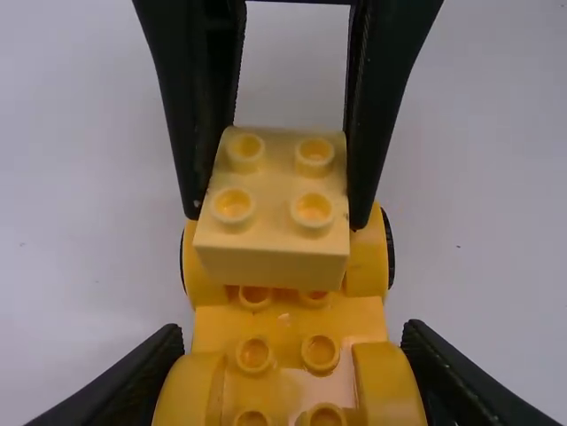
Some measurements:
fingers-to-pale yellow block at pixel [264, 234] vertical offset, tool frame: Up by 4cm.
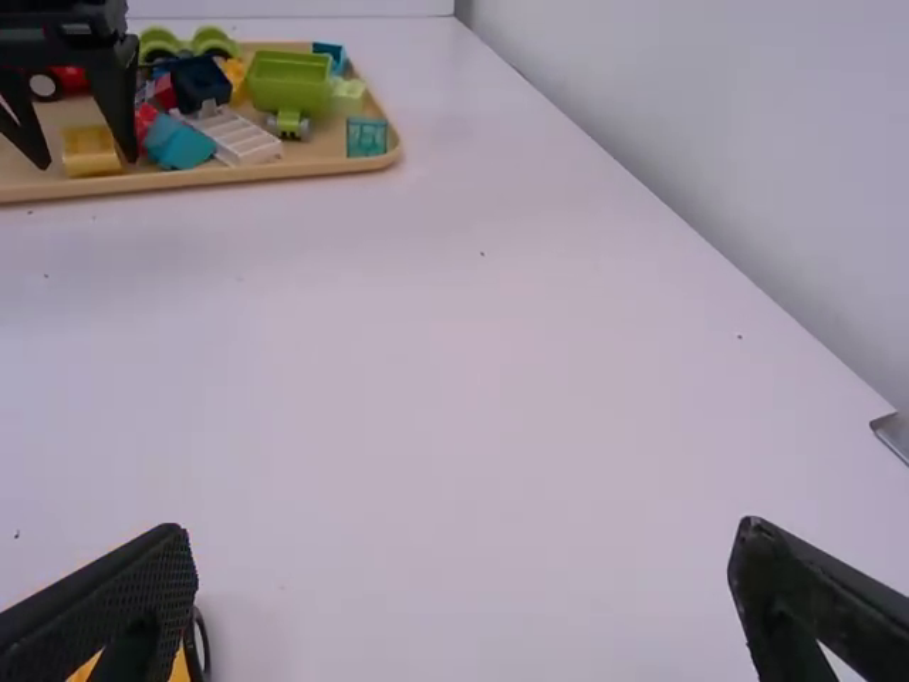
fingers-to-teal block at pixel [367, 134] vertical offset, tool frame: Up by 3cm.
